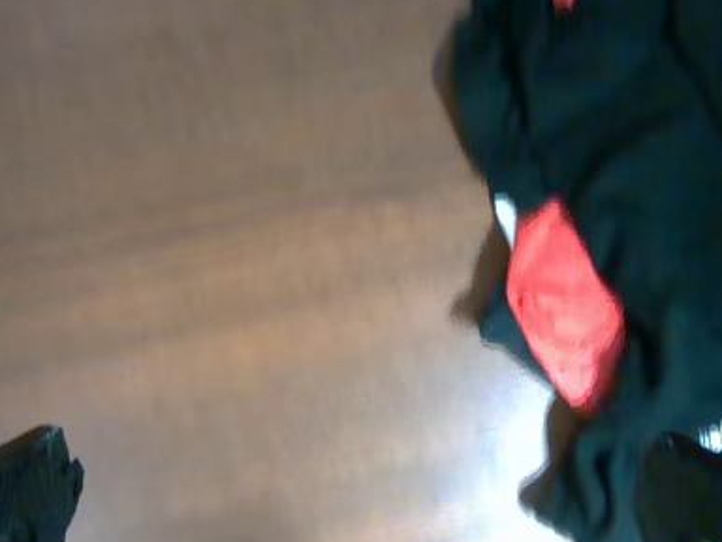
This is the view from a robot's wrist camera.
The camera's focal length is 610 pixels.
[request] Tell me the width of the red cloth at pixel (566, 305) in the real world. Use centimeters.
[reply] about 6.7cm
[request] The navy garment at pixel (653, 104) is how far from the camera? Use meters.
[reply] about 0.420m
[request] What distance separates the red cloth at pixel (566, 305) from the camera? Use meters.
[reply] about 0.422m
